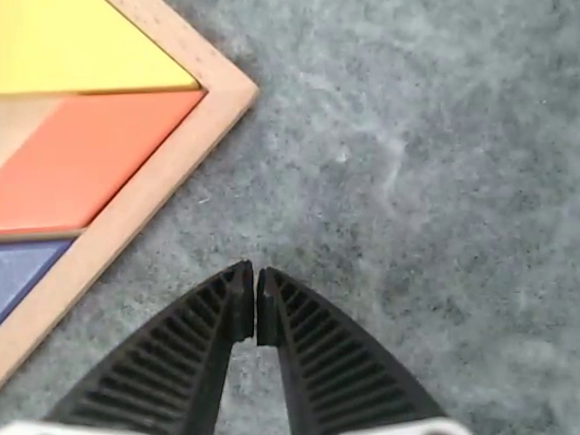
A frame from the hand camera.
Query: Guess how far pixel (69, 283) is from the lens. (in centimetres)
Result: That's 13.1 cm.
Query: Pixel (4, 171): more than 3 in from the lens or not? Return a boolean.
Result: True
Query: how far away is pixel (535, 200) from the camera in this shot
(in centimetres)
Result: That's 14.8 cm.
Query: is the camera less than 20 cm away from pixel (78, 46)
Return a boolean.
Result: True
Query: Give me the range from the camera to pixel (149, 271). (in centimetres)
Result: About 14.1 cm.
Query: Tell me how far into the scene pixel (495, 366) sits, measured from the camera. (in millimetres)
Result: Its depth is about 150 mm.
